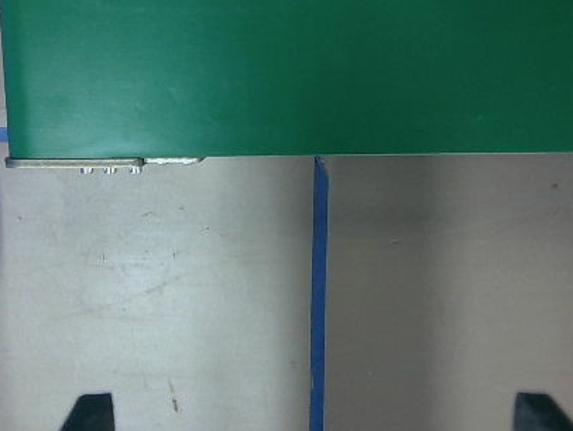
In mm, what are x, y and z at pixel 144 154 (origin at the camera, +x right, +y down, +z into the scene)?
(-82, -35, 373)

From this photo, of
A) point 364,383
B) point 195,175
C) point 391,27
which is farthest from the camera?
point 364,383

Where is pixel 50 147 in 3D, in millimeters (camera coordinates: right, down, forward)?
(-136, -39, 372)

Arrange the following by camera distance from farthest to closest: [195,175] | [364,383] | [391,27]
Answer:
[364,383], [195,175], [391,27]

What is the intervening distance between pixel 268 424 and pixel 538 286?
215 millimetres

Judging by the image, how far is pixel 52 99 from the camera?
1.205 feet

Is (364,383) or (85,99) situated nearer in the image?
(85,99)

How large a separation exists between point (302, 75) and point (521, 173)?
18.0 cm

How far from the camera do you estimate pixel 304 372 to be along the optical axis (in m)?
0.477

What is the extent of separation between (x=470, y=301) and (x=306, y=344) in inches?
4.69

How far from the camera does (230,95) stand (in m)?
0.369

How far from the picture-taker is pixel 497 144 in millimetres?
377

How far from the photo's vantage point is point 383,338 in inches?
18.62

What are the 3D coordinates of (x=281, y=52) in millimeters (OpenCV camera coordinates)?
(-3, -92, 365)

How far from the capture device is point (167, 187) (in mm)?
448

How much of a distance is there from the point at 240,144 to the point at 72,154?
9.7cm

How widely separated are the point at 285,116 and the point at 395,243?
0.456ft

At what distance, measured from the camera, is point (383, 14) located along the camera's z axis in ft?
1.191

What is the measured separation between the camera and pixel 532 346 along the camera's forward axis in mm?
477

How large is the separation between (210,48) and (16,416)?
1.001ft

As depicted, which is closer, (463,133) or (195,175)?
(463,133)

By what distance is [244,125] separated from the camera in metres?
0.372

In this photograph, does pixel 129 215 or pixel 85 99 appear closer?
pixel 85 99
